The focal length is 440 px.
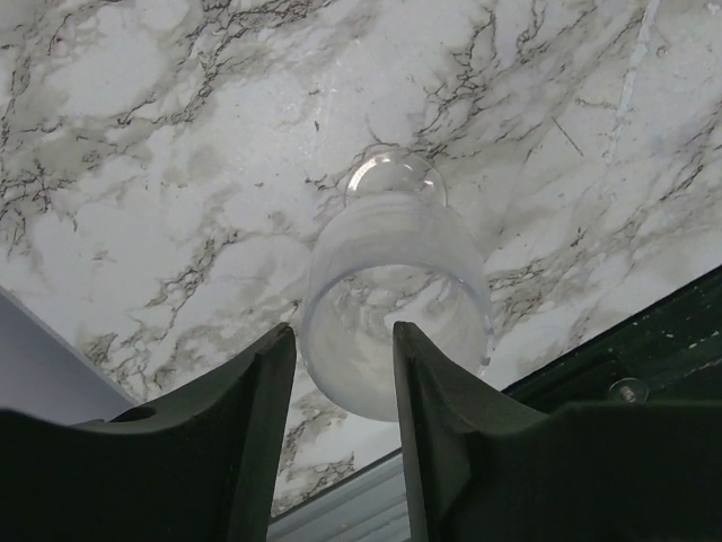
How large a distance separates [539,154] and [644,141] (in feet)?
0.208

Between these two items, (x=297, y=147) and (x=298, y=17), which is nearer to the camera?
(x=298, y=17)

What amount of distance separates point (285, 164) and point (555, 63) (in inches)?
6.90

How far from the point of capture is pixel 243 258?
12.62 inches

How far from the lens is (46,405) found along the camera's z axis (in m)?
0.359

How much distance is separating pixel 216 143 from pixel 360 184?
3.88 inches

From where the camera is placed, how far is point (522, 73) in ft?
0.855

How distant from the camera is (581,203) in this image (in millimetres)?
288

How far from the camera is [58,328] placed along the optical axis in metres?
0.357

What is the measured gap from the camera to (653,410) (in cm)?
3.4

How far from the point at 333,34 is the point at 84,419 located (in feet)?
1.189

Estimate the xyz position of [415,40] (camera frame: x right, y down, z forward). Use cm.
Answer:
(3.0, -13.9, 25.8)

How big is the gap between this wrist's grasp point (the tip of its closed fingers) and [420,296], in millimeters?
179

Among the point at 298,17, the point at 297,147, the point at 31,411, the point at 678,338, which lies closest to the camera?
the point at 298,17

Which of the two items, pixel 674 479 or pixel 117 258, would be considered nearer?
pixel 674 479

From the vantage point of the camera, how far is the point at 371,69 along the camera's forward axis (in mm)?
265

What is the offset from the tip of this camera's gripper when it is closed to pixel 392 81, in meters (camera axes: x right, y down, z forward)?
(0.024, -0.137, 0.118)

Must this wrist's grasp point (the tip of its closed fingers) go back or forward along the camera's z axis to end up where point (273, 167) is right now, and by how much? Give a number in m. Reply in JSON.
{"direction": "forward", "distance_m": 0.144}

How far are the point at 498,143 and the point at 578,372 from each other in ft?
0.613

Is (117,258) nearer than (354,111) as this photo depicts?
No

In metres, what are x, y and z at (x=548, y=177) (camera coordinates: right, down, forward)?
(0.118, -0.064, 0.283)

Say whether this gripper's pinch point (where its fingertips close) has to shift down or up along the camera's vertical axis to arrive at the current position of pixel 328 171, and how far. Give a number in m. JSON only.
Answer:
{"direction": "up", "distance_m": 0.088}

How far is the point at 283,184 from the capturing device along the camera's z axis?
0.297m

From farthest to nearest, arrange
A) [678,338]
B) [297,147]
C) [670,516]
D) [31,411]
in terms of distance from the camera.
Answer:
[31,411] > [678,338] > [297,147] > [670,516]

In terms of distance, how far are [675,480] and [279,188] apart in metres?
0.289

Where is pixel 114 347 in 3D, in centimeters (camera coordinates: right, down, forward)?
(-20.6, 5.8, 36.0)

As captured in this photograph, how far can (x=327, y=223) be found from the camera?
1.000 feet
